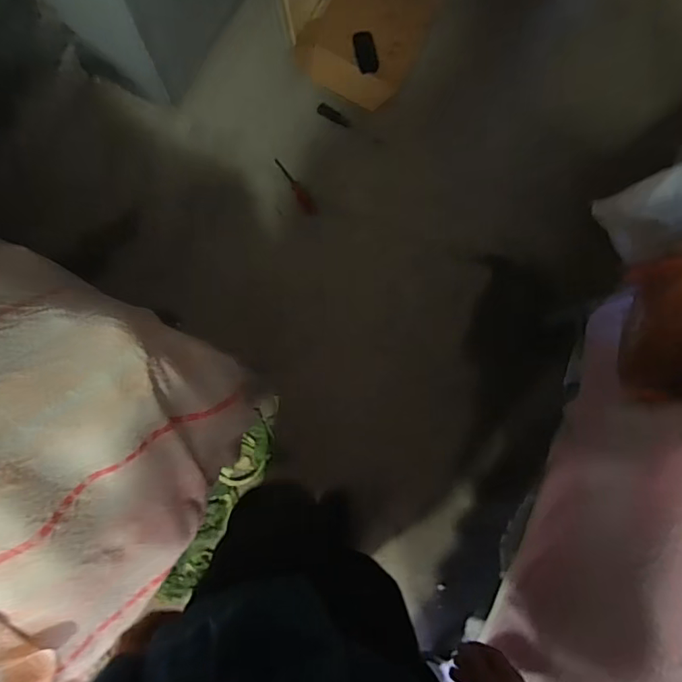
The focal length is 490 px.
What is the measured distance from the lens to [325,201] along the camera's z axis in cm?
138.0

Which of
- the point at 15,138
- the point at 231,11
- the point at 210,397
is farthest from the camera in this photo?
the point at 231,11

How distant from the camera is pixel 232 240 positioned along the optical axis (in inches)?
53.99

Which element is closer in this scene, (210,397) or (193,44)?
(210,397)

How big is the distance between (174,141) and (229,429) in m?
0.873

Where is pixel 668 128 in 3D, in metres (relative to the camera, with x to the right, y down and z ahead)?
(0.932, -0.604, 1.387)

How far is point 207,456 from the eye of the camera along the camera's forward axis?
807mm

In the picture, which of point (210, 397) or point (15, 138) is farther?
point (15, 138)

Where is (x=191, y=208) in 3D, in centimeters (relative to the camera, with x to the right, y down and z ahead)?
(-41.6, -36.7, 135.3)

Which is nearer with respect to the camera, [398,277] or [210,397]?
[210,397]

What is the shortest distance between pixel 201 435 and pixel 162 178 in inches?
33.40

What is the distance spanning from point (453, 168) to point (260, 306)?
0.658 m

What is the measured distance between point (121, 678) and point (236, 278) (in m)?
1.029

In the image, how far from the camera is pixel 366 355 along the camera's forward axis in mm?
1404

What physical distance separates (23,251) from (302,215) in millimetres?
822

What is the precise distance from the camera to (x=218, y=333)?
135.2 cm

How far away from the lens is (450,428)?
139.0 cm

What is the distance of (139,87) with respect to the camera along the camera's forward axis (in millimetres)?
1255

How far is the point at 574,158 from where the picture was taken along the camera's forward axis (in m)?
1.266

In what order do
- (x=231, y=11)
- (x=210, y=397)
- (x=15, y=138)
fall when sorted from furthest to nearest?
(x=231, y=11) → (x=15, y=138) → (x=210, y=397)

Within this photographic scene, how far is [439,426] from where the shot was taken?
139.2 cm

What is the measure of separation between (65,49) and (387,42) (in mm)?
821

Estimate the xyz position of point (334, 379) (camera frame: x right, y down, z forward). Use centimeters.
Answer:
(-1.8, 11.0, 139.1)
